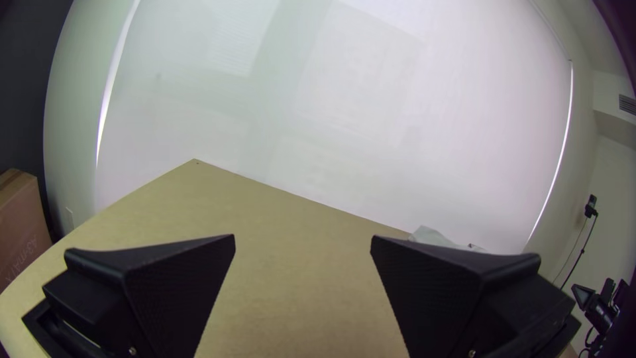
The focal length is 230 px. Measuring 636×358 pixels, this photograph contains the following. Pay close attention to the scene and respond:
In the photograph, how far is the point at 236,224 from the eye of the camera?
36.0cm

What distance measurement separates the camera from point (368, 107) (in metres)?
0.53

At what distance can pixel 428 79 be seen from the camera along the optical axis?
0.50 meters

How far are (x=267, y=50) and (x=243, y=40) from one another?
0.225 ft

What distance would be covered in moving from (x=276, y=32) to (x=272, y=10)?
66 millimetres

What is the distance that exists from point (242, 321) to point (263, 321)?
2.3 cm

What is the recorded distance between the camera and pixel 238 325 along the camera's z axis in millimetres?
187

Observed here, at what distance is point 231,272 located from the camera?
0.26 m

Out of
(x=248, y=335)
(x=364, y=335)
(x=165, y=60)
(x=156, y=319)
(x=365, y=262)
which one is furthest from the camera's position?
(x=165, y=60)

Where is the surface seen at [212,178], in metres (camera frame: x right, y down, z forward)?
(-0.203, -0.007, 0.488)

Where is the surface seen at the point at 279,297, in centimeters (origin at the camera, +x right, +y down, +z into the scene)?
(-2.8, 13.8, 24.7)

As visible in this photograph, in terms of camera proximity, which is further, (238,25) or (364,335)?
(238,25)

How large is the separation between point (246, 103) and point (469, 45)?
2.184 ft

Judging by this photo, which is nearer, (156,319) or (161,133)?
(156,319)

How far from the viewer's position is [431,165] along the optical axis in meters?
0.57

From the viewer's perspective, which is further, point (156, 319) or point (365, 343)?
point (365, 343)

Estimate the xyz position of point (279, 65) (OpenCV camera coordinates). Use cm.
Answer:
(-5.6, -27.6, 49.2)

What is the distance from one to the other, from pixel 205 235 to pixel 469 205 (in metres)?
0.76

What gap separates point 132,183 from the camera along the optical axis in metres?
0.56

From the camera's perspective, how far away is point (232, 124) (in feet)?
1.74

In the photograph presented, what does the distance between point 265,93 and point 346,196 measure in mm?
328

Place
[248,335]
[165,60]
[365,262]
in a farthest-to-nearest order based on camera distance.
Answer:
[165,60] > [365,262] > [248,335]

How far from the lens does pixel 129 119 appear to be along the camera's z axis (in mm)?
511
